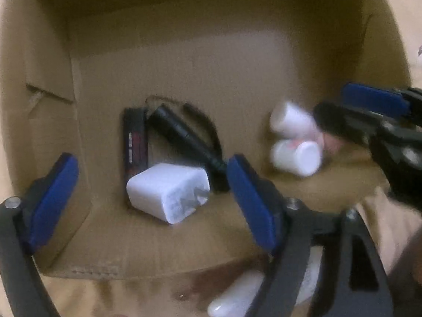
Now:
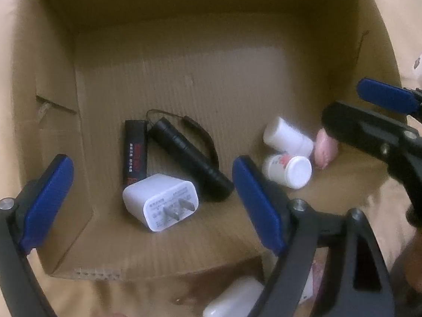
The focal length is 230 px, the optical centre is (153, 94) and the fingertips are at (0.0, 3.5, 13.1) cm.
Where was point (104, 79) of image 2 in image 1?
[101, 66]
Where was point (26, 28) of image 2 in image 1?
[15, 15]
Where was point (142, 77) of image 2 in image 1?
[140, 63]
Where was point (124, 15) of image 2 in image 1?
[120, 0]
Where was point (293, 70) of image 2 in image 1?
[298, 53]
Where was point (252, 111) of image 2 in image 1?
[256, 96]
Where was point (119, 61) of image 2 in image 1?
[116, 46]
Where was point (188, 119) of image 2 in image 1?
[189, 106]
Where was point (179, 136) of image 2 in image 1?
[180, 123]
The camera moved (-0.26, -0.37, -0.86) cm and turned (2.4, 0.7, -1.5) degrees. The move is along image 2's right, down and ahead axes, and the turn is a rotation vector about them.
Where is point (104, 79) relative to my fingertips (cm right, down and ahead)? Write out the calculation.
In image 1: (101, 66)
Lens distortion: small
With the camera's turn undone = (101, 66) rotated by (-2.4, -0.7, 1.5) degrees = (99, 74)
Disparity in x = 99 - 104 = -5 px, too small to triangulate
Depth ~ 20.1 cm
Right of the camera = (x - centre x) * depth / focal length = (104 - 153) * 20.1 / 230 = -4.3 cm
Down from the camera = (y - centre y) * depth / focal length = (79 - 94) * 20.1 / 230 = -1.3 cm
Offset = (right, down, depth) - fingertips = (-4.3, -1.3, 20.1) - (0.0, 3.5, 13.1) = (-4.3, -4.8, 7.0) cm
Would closing now pinch that exact spot? no
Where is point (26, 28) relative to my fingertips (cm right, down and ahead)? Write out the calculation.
In image 1: (15, 15)
Lens distortion: too large to triangulate
Depth ~ 11.3 cm
Right of the camera ~ -7.2 cm
Down from the camera ~ -3.7 cm
Offset = (right, down, depth) - fingertips = (-7.2, -3.7, 11.3) - (0.0, 3.5, 13.1) = (-7.2, -7.2, -1.8) cm
Would closing now pinch that exact spot? no
